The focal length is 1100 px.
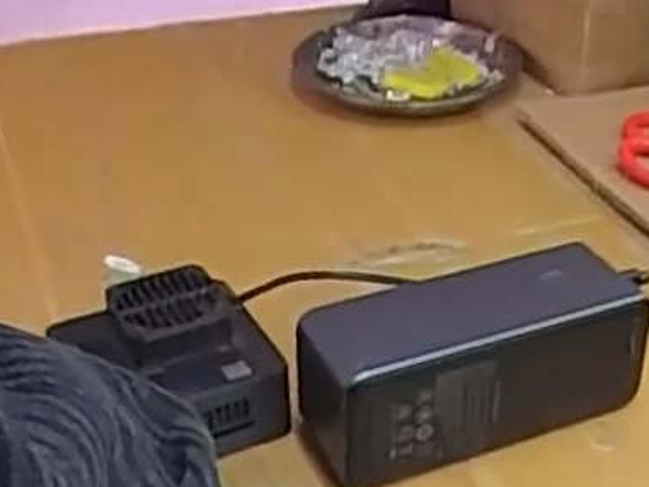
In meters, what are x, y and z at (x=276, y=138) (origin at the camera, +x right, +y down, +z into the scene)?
(-0.032, -0.070, 0.736)

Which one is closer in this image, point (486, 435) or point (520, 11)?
point (486, 435)

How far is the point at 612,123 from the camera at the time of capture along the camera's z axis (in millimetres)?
714

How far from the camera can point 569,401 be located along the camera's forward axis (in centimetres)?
42.9

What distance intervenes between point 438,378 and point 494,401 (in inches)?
1.26

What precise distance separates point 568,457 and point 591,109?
33.6cm

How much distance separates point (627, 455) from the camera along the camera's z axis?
431 mm

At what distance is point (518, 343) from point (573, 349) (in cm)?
2.7

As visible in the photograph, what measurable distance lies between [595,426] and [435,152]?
0.27 meters

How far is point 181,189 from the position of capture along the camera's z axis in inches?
33.69

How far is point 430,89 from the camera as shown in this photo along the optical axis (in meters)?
0.71

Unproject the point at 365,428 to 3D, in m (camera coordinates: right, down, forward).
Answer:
(0.015, 0.065, 0.390)

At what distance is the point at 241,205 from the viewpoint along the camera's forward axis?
2.720ft

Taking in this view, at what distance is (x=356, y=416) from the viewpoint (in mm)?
388

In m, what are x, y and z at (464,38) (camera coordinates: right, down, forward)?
(0.100, -0.148, 0.788)

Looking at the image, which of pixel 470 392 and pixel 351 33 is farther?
pixel 351 33

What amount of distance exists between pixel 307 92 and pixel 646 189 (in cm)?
23.3

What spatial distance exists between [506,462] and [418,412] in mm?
51

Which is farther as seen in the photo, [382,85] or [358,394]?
[382,85]

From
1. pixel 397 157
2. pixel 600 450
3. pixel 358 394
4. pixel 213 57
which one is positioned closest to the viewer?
pixel 358 394

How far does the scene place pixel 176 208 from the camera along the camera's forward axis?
87.2 cm

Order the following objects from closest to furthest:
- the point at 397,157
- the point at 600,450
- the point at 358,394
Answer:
1. the point at 358,394
2. the point at 600,450
3. the point at 397,157

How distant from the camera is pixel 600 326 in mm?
412
